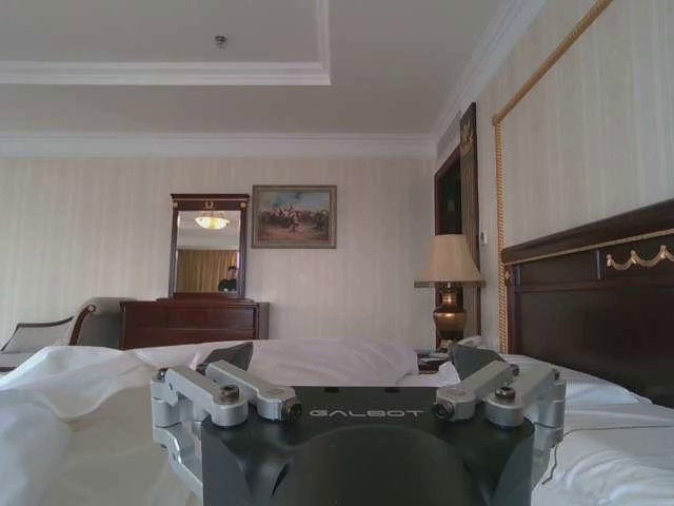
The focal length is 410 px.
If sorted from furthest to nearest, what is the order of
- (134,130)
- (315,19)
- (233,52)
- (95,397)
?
(134,130) → (233,52) → (315,19) → (95,397)

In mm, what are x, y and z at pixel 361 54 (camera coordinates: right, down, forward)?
(188, -1316, 2686)

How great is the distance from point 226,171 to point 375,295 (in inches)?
72.95

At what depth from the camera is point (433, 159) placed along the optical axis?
155.96 inches

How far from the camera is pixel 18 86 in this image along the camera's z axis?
3099 millimetres

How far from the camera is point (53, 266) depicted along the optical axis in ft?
12.757

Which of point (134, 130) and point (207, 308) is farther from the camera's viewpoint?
point (134, 130)

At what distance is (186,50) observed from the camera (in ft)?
9.247

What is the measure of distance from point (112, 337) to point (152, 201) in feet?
4.318

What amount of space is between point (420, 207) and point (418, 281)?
4.955 feet

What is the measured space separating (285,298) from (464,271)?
1.876 m

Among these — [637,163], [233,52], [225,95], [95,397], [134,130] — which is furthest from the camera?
[134,130]

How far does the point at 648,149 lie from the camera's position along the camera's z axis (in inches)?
48.02

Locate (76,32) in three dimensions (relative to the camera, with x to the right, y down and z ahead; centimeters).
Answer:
(-165.0, -143.8, 263.0)

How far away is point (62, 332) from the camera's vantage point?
12.138 feet

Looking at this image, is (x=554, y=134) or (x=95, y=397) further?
(x=554, y=134)

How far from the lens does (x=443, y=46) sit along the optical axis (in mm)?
2594

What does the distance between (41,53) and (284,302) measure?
262.7cm

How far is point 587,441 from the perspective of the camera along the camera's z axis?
74.7 cm

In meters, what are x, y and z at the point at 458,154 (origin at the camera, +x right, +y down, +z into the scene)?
(0.973, -0.785, 3.193)

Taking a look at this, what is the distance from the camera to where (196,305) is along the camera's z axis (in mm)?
3383

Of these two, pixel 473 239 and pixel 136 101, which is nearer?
pixel 473 239

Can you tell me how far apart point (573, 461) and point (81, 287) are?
4203mm
